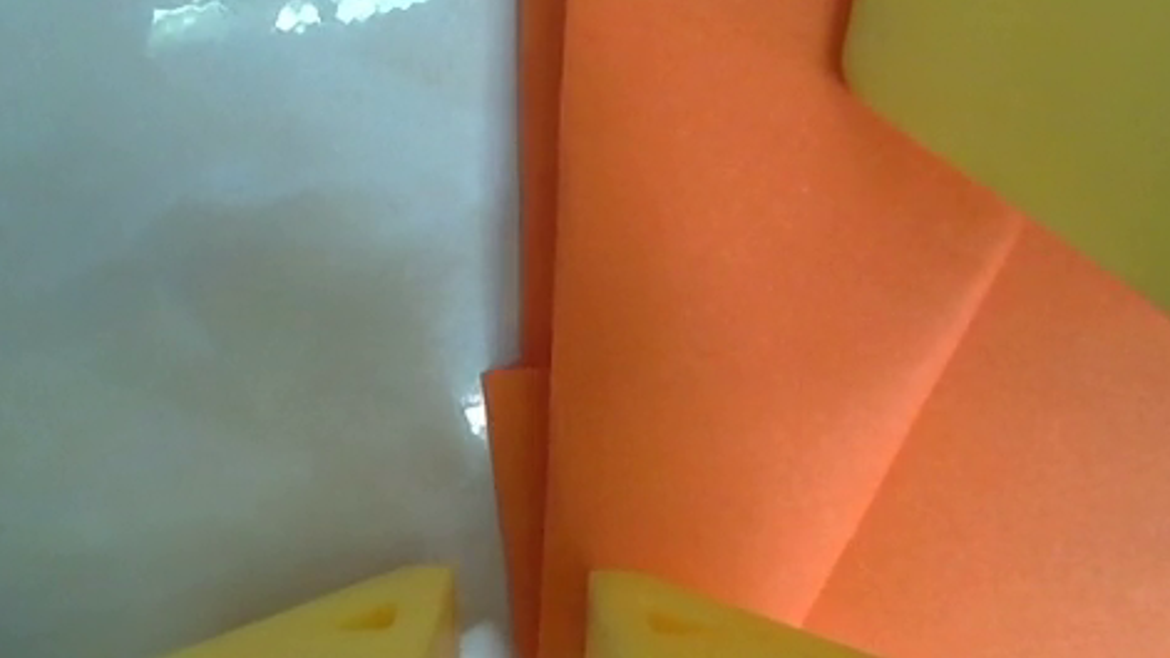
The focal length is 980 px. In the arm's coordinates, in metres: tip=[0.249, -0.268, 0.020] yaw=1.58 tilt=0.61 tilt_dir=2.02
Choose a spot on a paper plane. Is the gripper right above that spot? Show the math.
Paper plane: at (783, 353)
Spot straight below the gripper: (504, 596)
Gap right in the picture ≈ 0.026 m
Gap up in the picture ≈ 0.024 m
Picture right, in the arm's axes = (cos(yaw), sin(yaw)) = (cos(1.58), sin(1.58)) = (-0.009, 1.000)
Picture up, in the arm's axes = (-sin(yaw), cos(yaw)) = (-1.000, -0.009)
Move = gap right × picture right + gap up × picture up = 0.026 × (-0.009, 1.000) + 0.024 × (-1.000, -0.009) = (-0.024, 0.026) m
Goal = tip + move = (0.249, -0.268) + (-0.024, 0.026) = (0.225, -0.242) m
Distance to move = √((-0.024)² + 0.026²) = 0.035 m
Lined up (within 0.02 m)? 0.035 ≥ 0.02, so no
